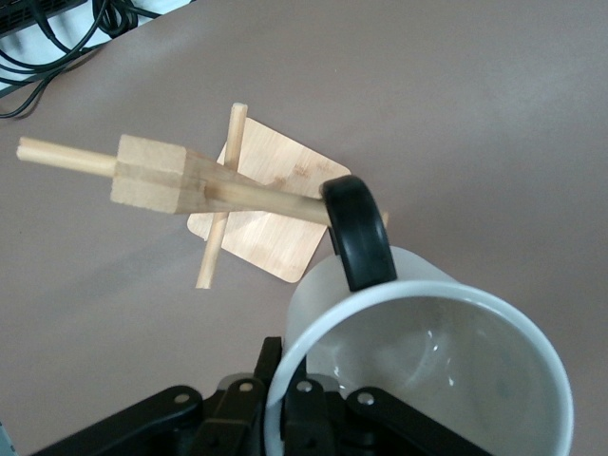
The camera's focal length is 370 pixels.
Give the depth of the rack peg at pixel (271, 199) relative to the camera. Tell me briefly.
Close to 163 millimeters.
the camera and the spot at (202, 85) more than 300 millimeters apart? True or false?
True
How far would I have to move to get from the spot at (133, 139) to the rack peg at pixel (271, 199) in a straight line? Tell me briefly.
It comes to 59 millimeters.
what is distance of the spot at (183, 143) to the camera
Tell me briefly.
It's 471 millimeters away.
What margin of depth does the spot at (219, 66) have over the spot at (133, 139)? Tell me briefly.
The spot at (219, 66) is 328 millimeters farther back.
